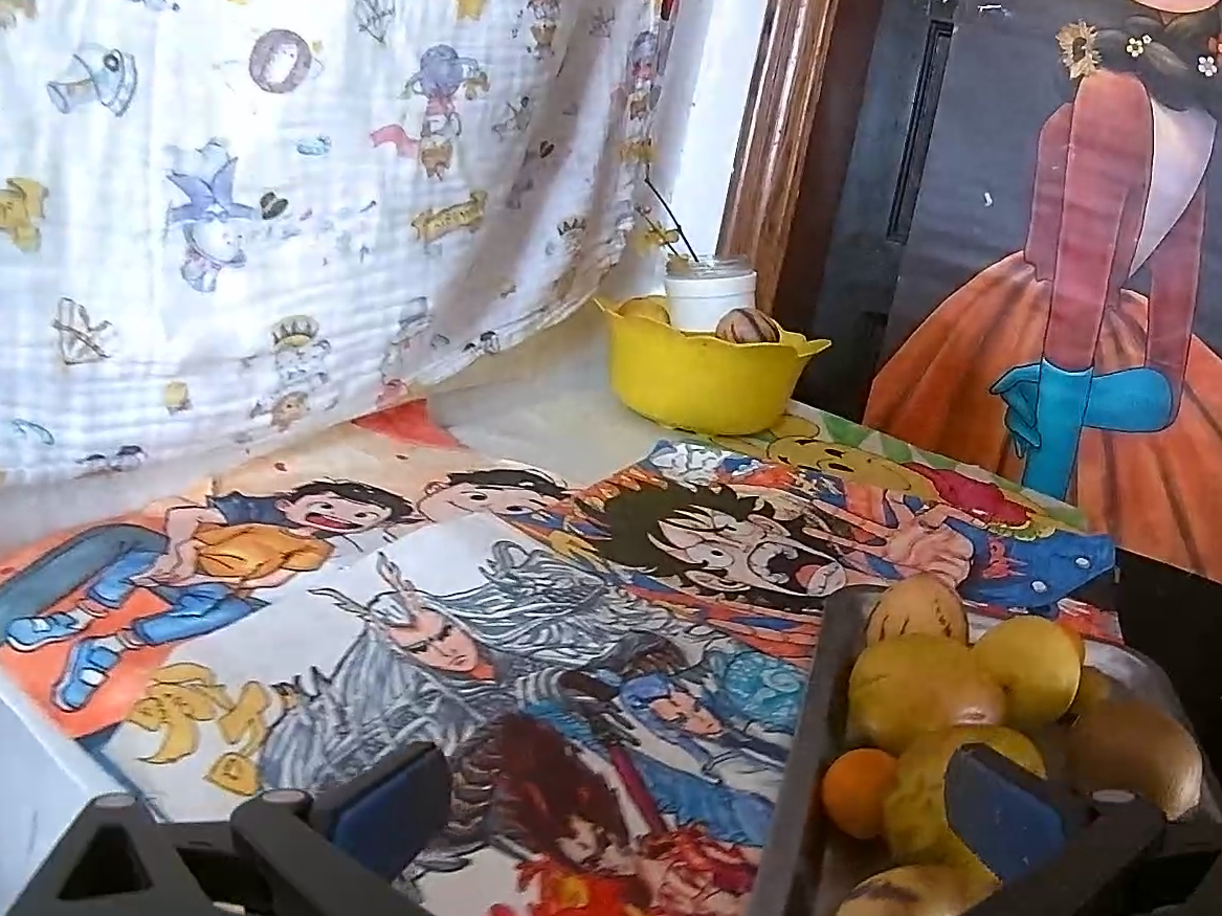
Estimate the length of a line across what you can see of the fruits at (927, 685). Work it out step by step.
Real size ≈ 5.5 cm
Edge pixels: (848, 708), (981, 671)
Size in pixels = √((981 - 848)² + (708 - 671)²) = 138 px
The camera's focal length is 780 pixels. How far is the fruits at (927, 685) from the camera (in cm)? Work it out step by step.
Distance from the camera = focal length × real size / size in pixels = 780 × 5.5 / 138 = 31.1 cm
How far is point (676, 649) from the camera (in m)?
0.346
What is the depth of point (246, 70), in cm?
26.4
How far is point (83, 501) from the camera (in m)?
0.300
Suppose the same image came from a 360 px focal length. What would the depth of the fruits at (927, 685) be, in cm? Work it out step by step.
Distance from the camera = focal length × real size / size in pixels = 360 × 5.5 / 138 = 14.3 cm
